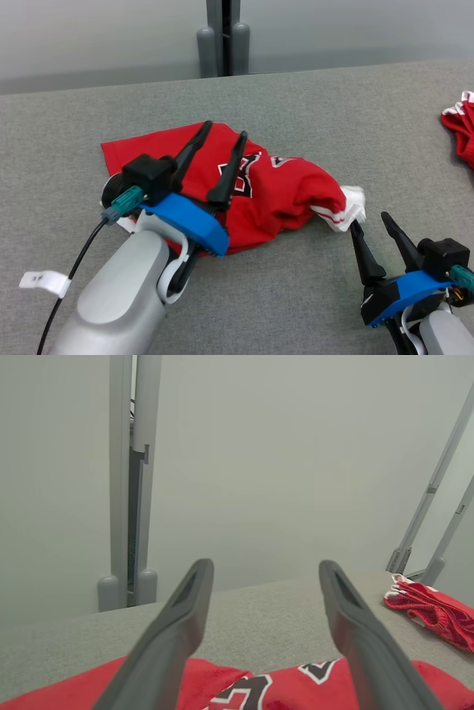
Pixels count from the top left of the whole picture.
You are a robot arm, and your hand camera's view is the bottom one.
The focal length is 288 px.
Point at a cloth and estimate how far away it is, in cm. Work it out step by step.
Location: (457, 621)
Opposite edges: (447, 642), (463, 604)
Apparent size = √((463 − 447)² + (642 − 604)²) = 41 px
Actual size ≈ 5.9 cm
Depth = focal length × actual size / apparent size = 288 × 5.9 / 41 = 41.4 cm
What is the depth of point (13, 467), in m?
0.411
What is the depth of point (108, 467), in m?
0.488
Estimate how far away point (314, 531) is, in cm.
85.3
